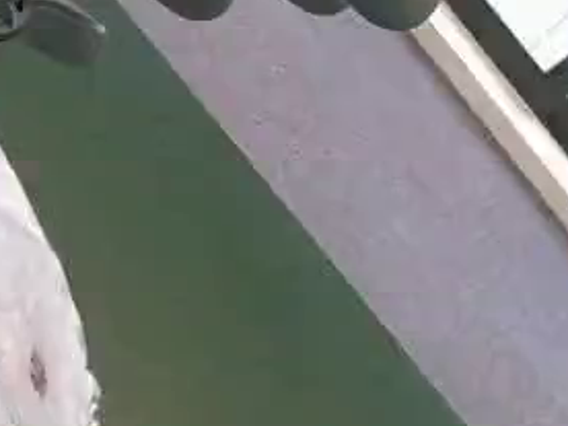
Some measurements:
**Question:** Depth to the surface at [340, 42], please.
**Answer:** 2190 millimeters.

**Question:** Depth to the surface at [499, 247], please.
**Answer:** 2170 millimeters.

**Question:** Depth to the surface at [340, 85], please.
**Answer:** 2095 millimeters.

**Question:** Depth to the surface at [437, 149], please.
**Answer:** 2220 millimeters.

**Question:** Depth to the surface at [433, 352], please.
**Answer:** 1811 millimeters.

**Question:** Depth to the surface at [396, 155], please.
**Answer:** 2089 millimeters.

